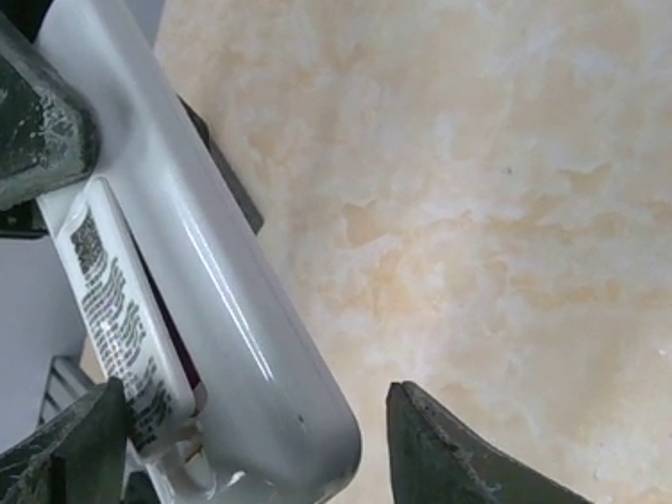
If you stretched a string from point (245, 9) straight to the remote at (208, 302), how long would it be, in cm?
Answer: Looks like 50.7 cm.
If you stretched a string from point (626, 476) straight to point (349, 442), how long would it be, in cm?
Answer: Looks like 25.9 cm.
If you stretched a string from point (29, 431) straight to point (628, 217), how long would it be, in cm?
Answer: Looks like 67.2 cm.
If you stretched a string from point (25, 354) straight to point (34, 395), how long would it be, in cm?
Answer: Looks like 5.1 cm.
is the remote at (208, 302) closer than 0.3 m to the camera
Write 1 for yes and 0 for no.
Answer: 1
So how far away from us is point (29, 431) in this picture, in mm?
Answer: Estimated at 803 mm.
